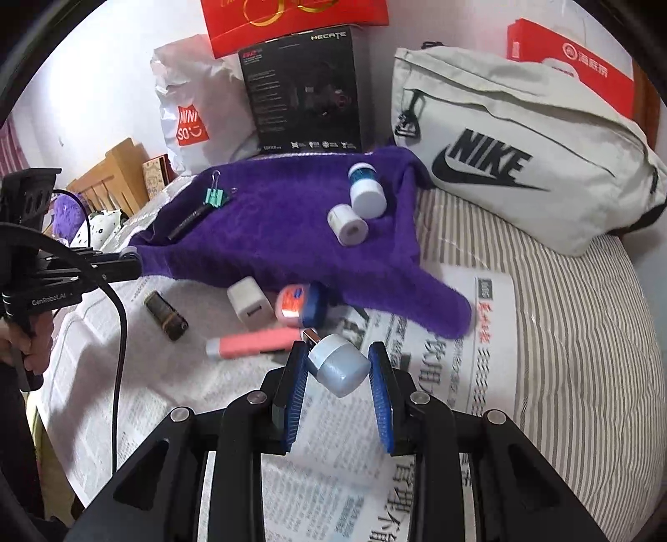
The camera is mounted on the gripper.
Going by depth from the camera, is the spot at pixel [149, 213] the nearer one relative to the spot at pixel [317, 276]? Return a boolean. False
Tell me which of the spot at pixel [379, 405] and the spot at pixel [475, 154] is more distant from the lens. The spot at pixel [475, 154].
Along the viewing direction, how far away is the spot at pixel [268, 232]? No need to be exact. 11 inches.
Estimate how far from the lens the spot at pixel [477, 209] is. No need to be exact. 11 inches.
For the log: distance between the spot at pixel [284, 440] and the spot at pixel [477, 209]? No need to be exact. 12 inches.
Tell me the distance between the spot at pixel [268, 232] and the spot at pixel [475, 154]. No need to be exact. 10 inches.
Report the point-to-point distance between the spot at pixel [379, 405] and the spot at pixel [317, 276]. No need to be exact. 5 inches.
